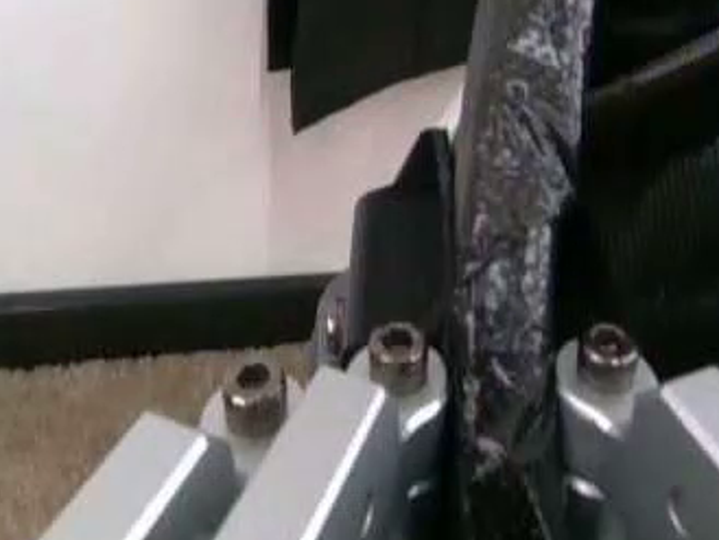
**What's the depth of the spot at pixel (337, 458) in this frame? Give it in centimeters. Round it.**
8 centimeters.

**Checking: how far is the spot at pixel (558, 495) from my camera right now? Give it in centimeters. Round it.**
9 centimeters.

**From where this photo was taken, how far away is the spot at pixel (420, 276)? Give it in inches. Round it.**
4 inches.

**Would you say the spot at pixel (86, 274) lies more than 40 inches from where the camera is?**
No.

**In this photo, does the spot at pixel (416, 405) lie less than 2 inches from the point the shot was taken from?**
No.

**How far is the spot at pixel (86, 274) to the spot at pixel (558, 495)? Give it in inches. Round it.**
17 inches.

